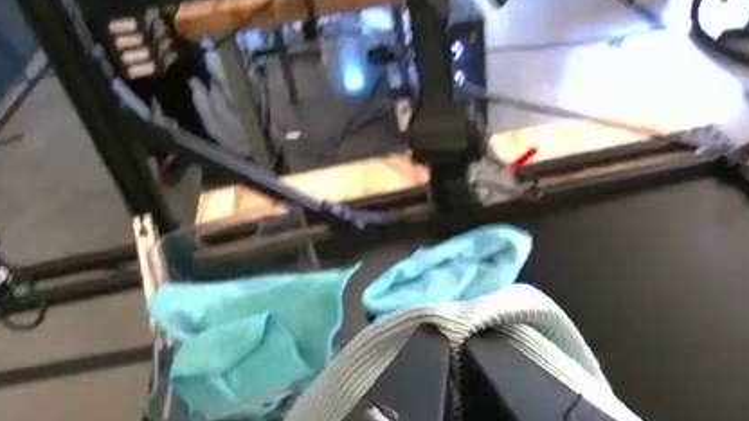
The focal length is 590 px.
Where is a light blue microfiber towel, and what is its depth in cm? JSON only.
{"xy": [456, 270], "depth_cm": 64.9}
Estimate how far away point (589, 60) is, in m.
2.842
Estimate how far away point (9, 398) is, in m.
1.748
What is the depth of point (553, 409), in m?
0.072
